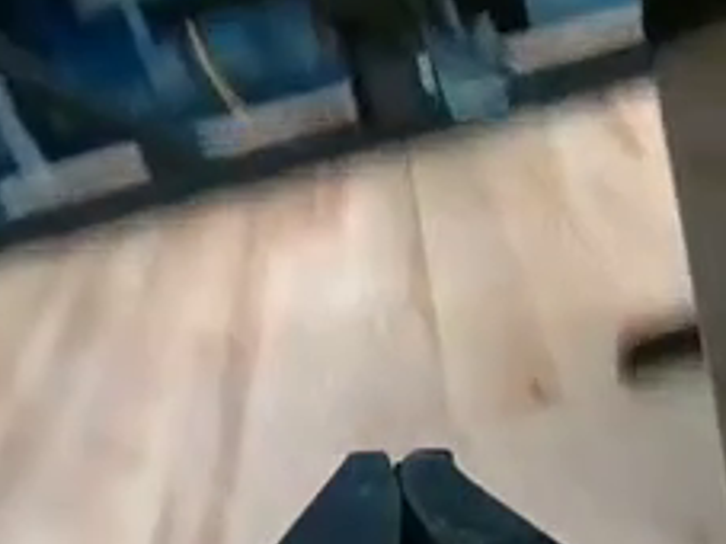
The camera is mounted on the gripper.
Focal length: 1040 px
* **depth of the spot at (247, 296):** 566mm
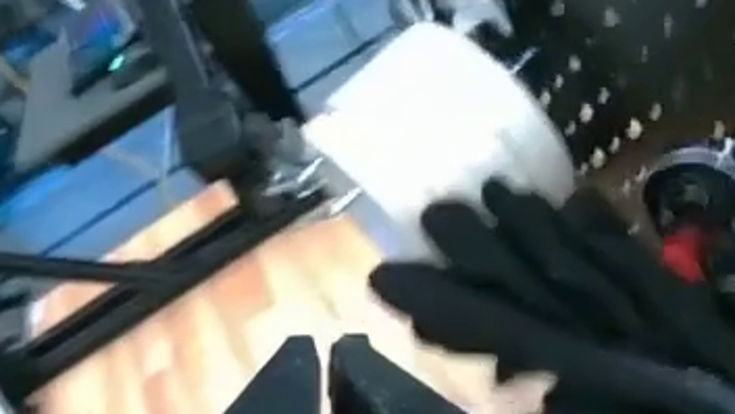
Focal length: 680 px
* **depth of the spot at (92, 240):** 2674mm
